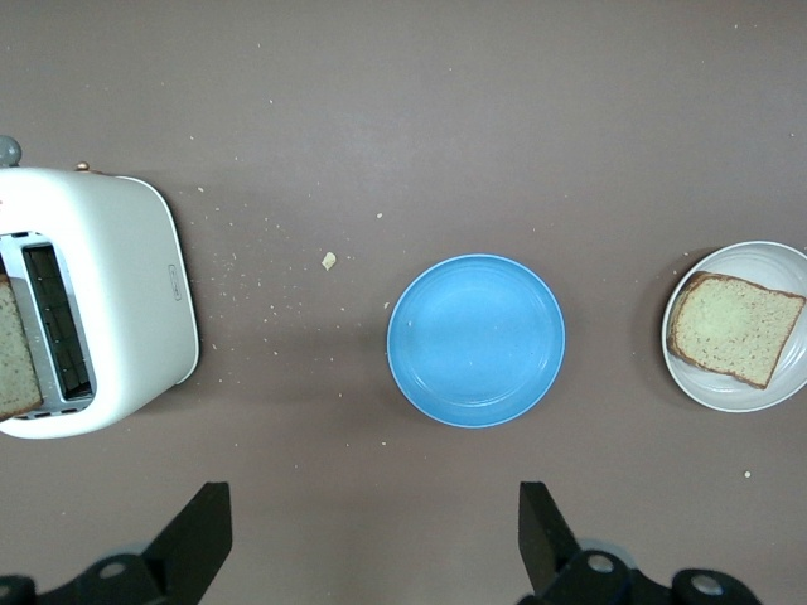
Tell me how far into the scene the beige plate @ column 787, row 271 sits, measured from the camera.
It's 55.5 cm away.
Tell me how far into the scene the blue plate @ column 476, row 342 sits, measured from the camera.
It's 56.2 cm away.
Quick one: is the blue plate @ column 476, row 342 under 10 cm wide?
no
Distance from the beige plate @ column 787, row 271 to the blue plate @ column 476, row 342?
About 36.6 cm apart.
